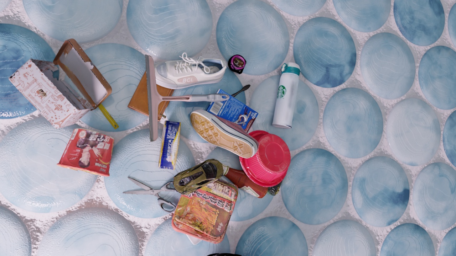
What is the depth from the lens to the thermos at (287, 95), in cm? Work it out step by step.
Edges: (292, 62), (281, 128)
Actual size across the line of sight: about 22.9 cm
Size in the image = sqrt((292 - 281)^2 + (128 - 62)^2) = 67 px
Focal length: about 330 px
Distance = focal length * actual size / size in the image = 330 * 22.9 / 67 = 112.8 cm
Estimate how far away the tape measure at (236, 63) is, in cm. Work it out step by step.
Edges: (240, 55), (232, 71)
Actual size across the line of sight: about 6.0 cm
Size in the image = sqrt((240 - 232)^2 + (71 - 55)^2) = 18 px
Distance = focal length * actual size / size in the image = 330 * 6.0 / 18 = 110.0 cm
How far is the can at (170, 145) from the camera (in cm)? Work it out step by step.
Edges: (172, 121), (166, 168)
Actual size across the line of sight: about 14.6 cm
Size in the image = sqrt((172 - 166)^2 + (168 - 121)^2) = 47 px
Distance = focal length * actual size / size in the image = 330 * 14.6 / 47 = 102.5 cm
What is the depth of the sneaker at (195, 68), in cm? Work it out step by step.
Edges: (155, 75), (226, 63)
Actual size across the line of sight: about 21.9 cm
Size in the image = sqrt((226 - 155)^2 + (75 - 63)^2) = 72 px
Distance = focal length * actual size / size in the image = 330 * 21.9 / 72 = 100.4 cm
